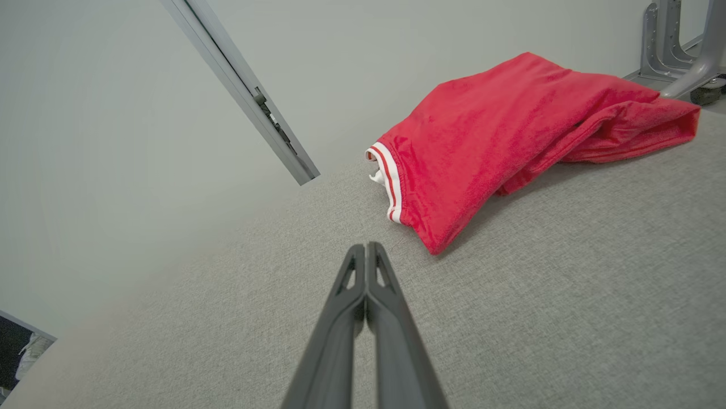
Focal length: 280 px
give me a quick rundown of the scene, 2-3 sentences A folded or bunched red cloth with white striped trim at one end lies on a grey textured surface, with a pale wall behind it. A metal strip runs down the wall, and part of a grey metal frame shows at the upper right. Two dark gripper fingers point into view from the bottom.
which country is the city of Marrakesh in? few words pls Morocco
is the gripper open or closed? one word Closed
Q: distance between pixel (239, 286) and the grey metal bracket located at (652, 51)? 1094 millimeters
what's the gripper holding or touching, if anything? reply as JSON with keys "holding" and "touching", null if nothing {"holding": null, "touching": null}
